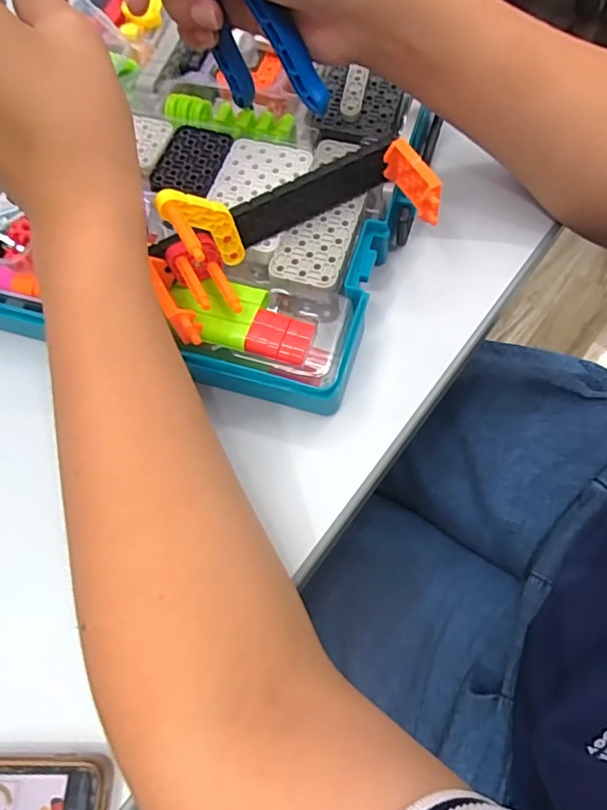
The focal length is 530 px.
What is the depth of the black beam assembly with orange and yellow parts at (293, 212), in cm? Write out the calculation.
Endpoints: (154, 290), (419, 155)
True size ≈ 14.8 cm
Apparent size = √((419 - 154)² + (290 - 155)²) = 297 px
Distance from the camera = focal length · true size / apparent size = 530 · 14.8 / 297 = 26.4 cm
